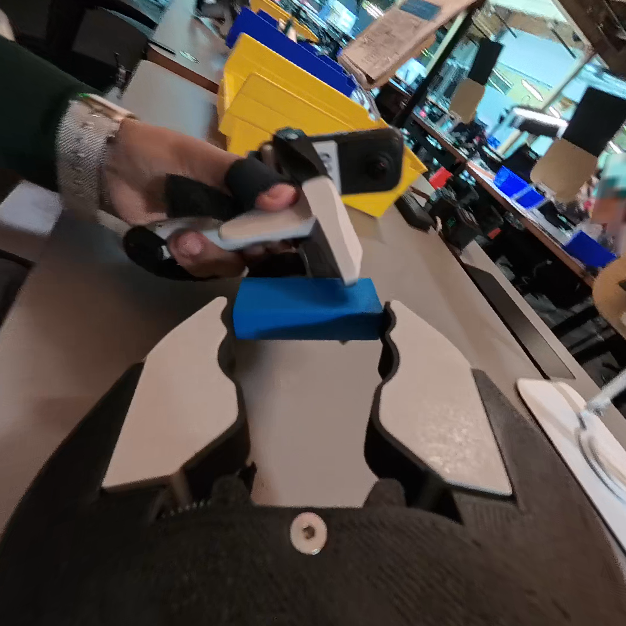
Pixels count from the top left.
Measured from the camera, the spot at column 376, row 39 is 107 centimeters away.
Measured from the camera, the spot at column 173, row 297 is 23 centimeters away.
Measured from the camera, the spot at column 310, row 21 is 265 centimeters away.
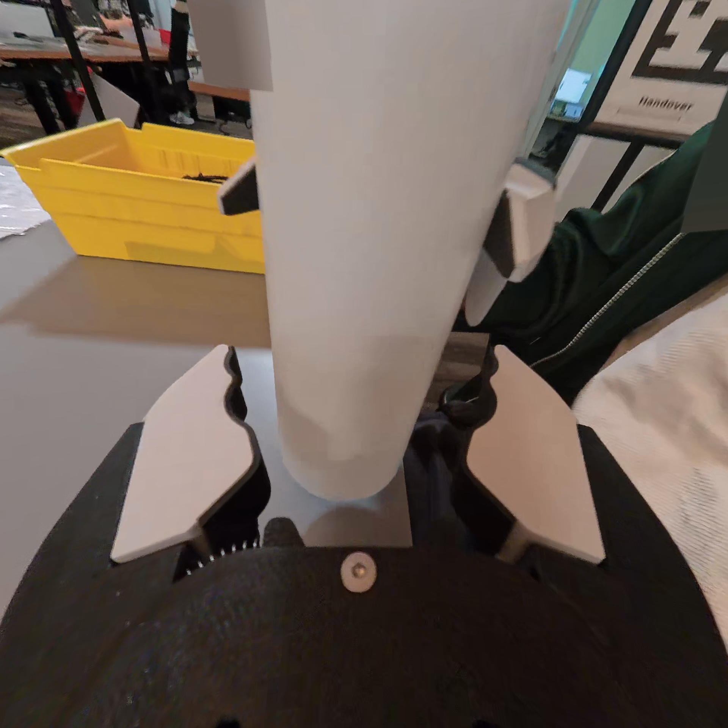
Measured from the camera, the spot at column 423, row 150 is 7 centimeters away.
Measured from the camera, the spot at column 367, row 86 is 6 centimeters away.
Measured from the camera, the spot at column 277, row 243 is 9 centimeters away.
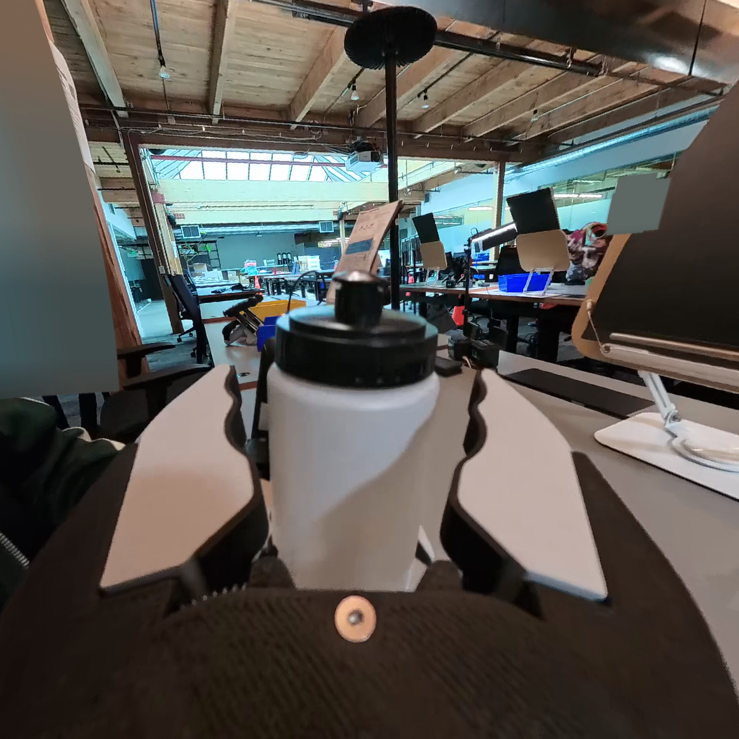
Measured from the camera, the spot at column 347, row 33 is 152 centimeters away.
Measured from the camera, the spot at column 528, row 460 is 8 centimeters away.
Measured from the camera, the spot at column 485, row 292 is 248 centimeters away.
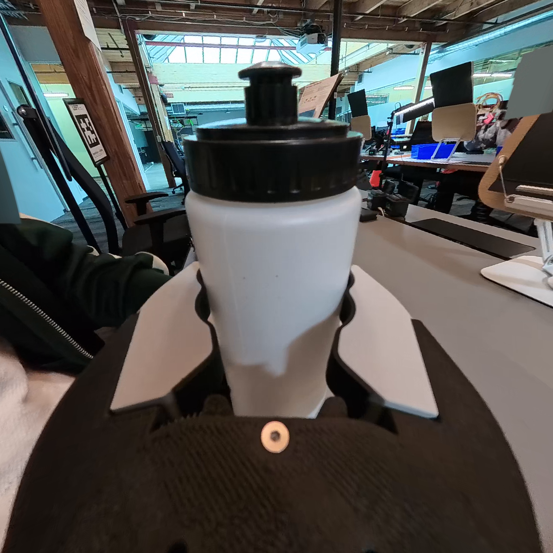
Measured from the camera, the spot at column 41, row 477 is 5 centimeters away.
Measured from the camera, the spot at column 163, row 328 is 8 centimeters away.
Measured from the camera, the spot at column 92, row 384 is 6 centimeters away.
